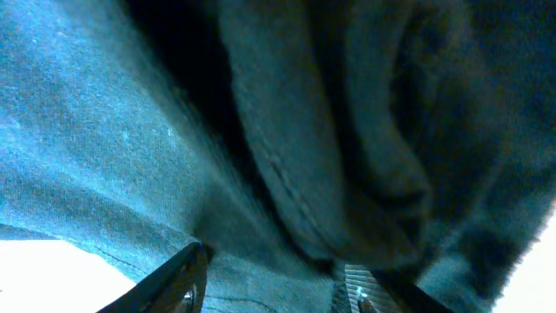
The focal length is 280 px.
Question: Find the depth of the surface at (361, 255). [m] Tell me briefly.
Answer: Looking through the camera, the surface at (361, 255) is about 0.081 m away.

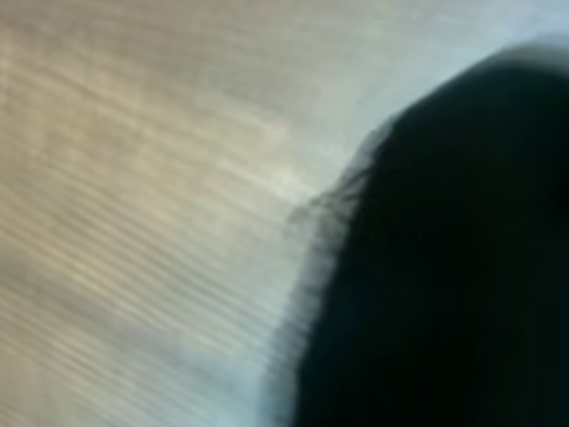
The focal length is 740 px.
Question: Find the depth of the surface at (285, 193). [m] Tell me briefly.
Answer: Looking through the camera, the surface at (285, 193) is about 0.224 m away.

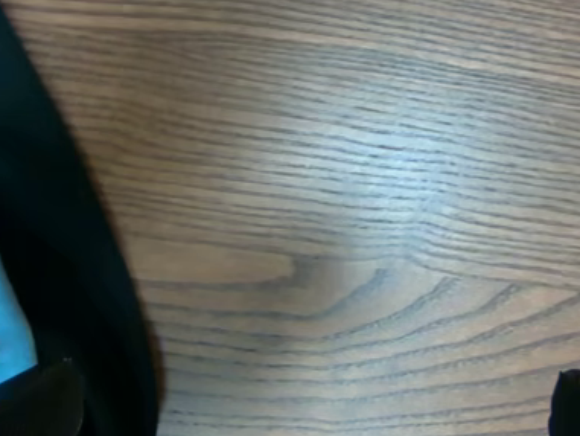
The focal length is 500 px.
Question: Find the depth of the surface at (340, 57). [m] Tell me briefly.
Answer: Looking through the camera, the surface at (340, 57) is about 0.202 m away.

